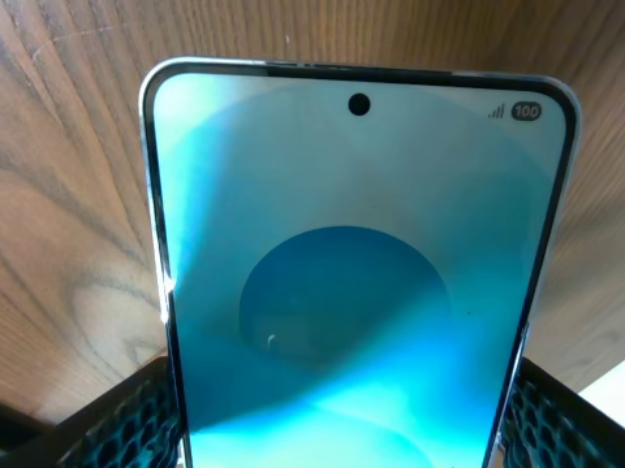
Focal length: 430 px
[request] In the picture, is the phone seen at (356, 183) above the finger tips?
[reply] Yes.
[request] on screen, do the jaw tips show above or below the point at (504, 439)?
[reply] Above.
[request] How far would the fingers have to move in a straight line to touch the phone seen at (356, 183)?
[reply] 4.8 cm.
